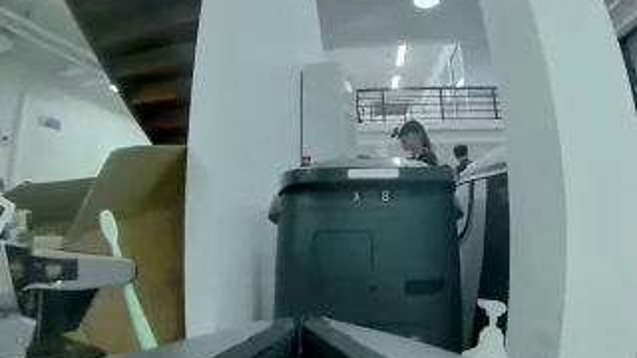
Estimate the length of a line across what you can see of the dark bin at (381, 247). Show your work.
Physical size ≈ 52.3 cm
Edges: (277, 255), (458, 255)
Size in pixels = 458 - 277 = 181 px
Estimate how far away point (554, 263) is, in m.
0.454
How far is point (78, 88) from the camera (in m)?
2.874
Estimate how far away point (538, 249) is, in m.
0.516
